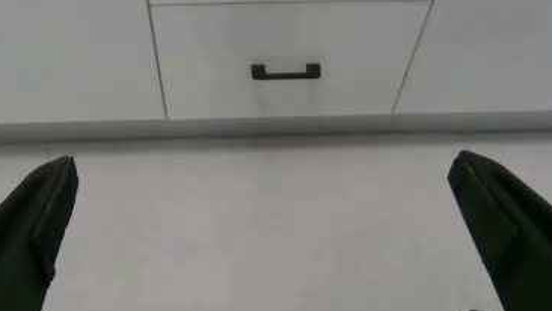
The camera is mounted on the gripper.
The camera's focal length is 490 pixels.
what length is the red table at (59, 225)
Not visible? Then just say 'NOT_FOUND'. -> NOT_FOUND
At which pixel can you see any drawers, and how far away, in cm? Not visible? Then just say 'NOT_FOUND'. -> (202, 59), 66.6 cm
